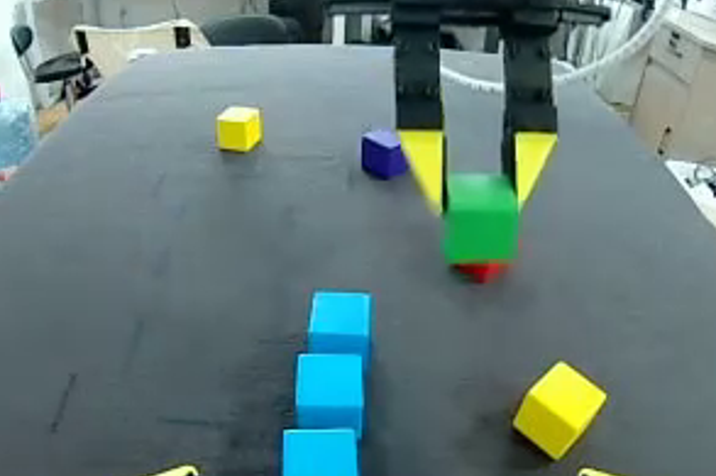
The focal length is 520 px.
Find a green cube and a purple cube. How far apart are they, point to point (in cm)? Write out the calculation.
Green cube: at (485, 206), depth ≈ 21.7 cm
Purple cube: at (379, 145), depth ≈ 40.6 cm
Gap in the image plane ≈ 9.4 cm
Depth gap = 40.6 - 21.7 = 18.9 cm
Straight-line distance = sqrt(gap in the image plane^2 + depth gap^2) = sqrt(9.4^2 + 18.9^2) = 21.1 cm
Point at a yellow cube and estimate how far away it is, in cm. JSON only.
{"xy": [553, 413], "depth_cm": 22.6}
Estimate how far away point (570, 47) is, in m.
2.513
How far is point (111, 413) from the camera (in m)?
0.239
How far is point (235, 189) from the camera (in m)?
0.401
